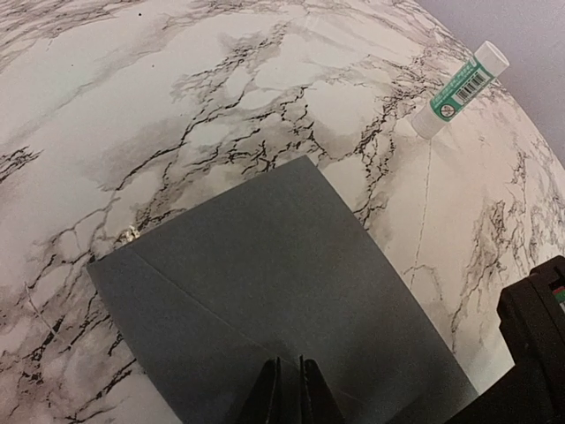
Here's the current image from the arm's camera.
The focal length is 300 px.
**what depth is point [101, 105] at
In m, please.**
The distance from the camera to point [101, 105] is 0.12 m.

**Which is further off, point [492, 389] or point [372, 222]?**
Seen from the camera, of point [492, 389] and point [372, 222] the further one is point [372, 222].

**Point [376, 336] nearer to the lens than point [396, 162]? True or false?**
true

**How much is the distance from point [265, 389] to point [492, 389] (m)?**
Measured in 3D, the distance from point [265, 389] to point [492, 389] is 0.06 m.

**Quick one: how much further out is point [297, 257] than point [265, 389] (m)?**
The camera's distance to point [297, 257] is greater than its distance to point [265, 389] by 0.05 m.

